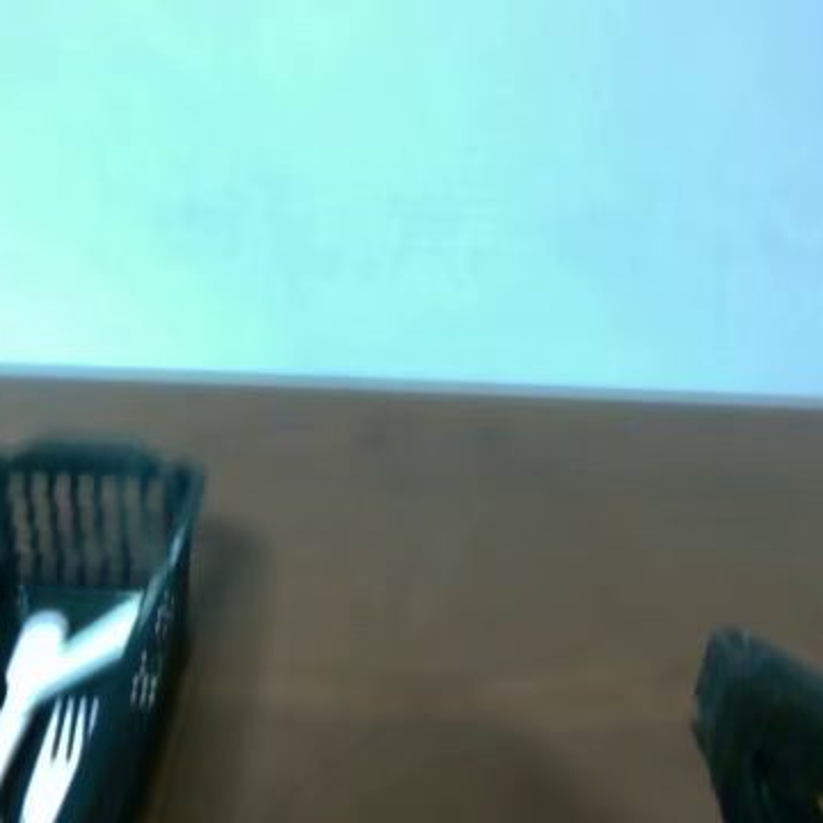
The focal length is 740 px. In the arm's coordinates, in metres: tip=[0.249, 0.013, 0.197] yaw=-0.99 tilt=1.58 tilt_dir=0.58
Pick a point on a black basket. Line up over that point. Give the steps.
Black basket: at (46, 526)
Going straight down, the gripper lands: below the picture
Gap right in the picture ≈ -0.159 m
Gap up in the picture ≈ 0.253 m
Picture right, in the arm's axes = (cos(yaw), sin(yaw)) = (cos(-0.99), sin(-0.99)) = (0.549, -0.836)
Picture up, in the arm's axes = (-sin(yaw), cos(yaw)) = (0.836, 0.549)
Move = gap right × picture right + gap up × picture up = -0.159 × (0.549, -0.836) + 0.253 × (0.836, 0.549) = (0.124, 0.272) m
Target = tip + move = (0.249, 0.013) + (0.124, 0.272) = (0.373, 0.285) m
Length of the move = √(0.124² + 0.272²) = 0.299 m
Lined up before the move (within 0.02 m)? 0.299 ≥ 0.02, so no
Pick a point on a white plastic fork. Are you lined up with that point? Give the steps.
White plastic fork: at (72, 716)
Going straight down, the gripper lands: below the picture
Gap right in the picture ≈ -0.124 m
Gap up in the picture ≈ 0.165 m
Picture right, in the arm's axes = (cos(yaw), sin(yaw)) = (cos(-0.99), sin(-0.99)) = (0.549, -0.836)
Picture up, in the arm's axes = (-sin(yaw), cos(yaw)) = (0.836, 0.549)
Move = gap right × picture right + gap up × picture up = -0.124 × (0.549, -0.836) + 0.165 × (0.836, 0.549) = (0.070, 0.194) m
Target = tip + move = (0.249, 0.013) + (0.070, 0.194) = (0.319, 0.207) m
Length of the move = √(0.070² + 0.194²) = 0.206 m
Lined up (within 0.02 m)? 0.206 ≥ 0.02, so no
